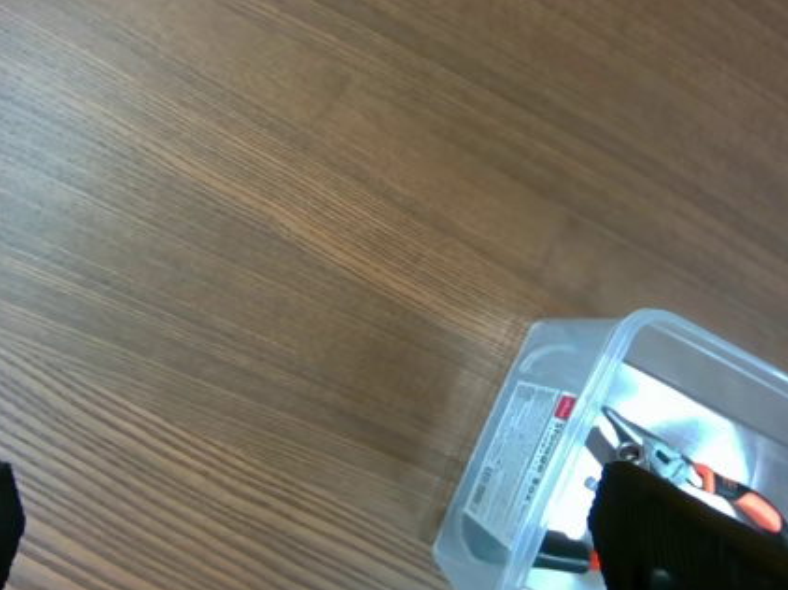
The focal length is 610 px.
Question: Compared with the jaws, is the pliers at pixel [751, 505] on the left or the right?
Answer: right

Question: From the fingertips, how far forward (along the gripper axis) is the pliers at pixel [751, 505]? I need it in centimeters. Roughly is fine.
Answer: 21 centimeters

